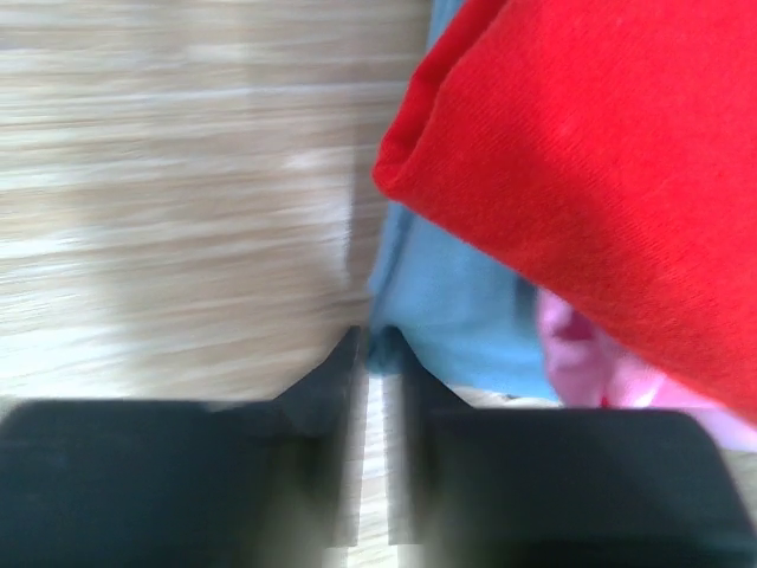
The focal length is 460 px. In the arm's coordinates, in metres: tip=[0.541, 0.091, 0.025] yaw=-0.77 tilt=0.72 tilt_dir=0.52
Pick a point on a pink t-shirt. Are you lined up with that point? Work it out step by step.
Pink t-shirt: pixel (591, 361)
Where the gripper would land if it went straight down: (368, 334)
Error right in the image ≈ 0.050 m
Error up in the image ≈ 0.003 m
Image right, in the arm's axes = (cos(yaw), sin(yaw)) = (cos(-0.77), sin(-0.77)) = (0.718, -0.696)
Image up, in the arm's axes = (-sin(yaw), cos(yaw)) = (0.696, 0.718)
Move = error right * image right + error up * image up = 0.050 * (0.718, -0.696) + 0.003 * (0.696, 0.718) = (0.038, -0.033) m
Goal = tip + move = (0.541, 0.091) + (0.038, -0.033) = (0.579, 0.058) m
Distance to move = sqrt(0.038^2 + (-0.033)^2) = 0.050 m
Lined up (within 0.02 m)? 0.050 >= 0.02, so no
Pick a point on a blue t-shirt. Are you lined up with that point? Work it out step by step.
Blue t-shirt: pixel (450, 296)
Where the gripper would land if it went straight down: (368, 334)
Error right in the image ≈ 0.024 m
Error up in the image ≈ 0.014 m
Image right, in the arm's axes = (cos(yaw), sin(yaw)) = (cos(-0.77), sin(-0.77)) = (0.718, -0.696)
Image up, in the arm's axes = (-sin(yaw), cos(yaw)) = (0.696, 0.718)
Move = error right * image right + error up * image up = 0.024 * (0.718, -0.696) + 0.014 * (0.696, 0.718) = (0.027, -0.007) m
Goal = tip + move = (0.541, 0.091) + (0.027, -0.007) = (0.568, 0.084) m
Distance to move = sqrt(0.027^2 + (-0.007)^2) = 0.028 m
Lined up (within 0.02 m)? 0.028 >= 0.02, so no
